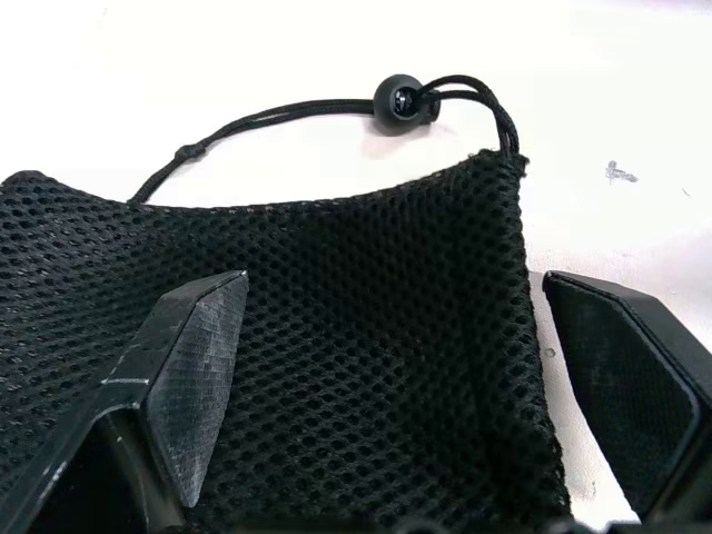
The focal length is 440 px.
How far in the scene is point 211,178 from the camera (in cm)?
14.3

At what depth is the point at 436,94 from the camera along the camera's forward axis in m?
0.127

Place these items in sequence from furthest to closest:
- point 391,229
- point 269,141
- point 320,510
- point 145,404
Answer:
point 269,141, point 391,229, point 320,510, point 145,404

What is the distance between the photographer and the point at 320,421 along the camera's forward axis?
0.290 feet

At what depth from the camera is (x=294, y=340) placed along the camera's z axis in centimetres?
10.3

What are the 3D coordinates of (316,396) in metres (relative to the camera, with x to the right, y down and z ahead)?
(-0.008, 0.027, 0.092)

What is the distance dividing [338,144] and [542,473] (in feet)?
0.344

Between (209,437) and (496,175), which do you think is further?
(496,175)

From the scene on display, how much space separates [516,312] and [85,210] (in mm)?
115

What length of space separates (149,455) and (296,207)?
0.245 feet

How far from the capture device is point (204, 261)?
0.115m

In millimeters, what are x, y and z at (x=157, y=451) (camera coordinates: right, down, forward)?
(-28, 26, 61)

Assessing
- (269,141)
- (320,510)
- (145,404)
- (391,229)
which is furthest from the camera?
(269,141)

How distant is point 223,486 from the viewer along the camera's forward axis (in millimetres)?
80

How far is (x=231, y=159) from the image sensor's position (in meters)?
0.145

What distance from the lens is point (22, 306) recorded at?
10.5cm

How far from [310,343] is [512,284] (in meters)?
0.046

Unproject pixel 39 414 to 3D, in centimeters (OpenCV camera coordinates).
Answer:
(-6.5, 3.0, 8.9)

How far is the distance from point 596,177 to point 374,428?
86 mm

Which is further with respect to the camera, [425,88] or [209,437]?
[425,88]

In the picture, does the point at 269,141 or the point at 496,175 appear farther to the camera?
the point at 269,141

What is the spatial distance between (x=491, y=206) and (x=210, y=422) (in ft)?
0.235

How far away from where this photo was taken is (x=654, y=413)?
2.49 inches
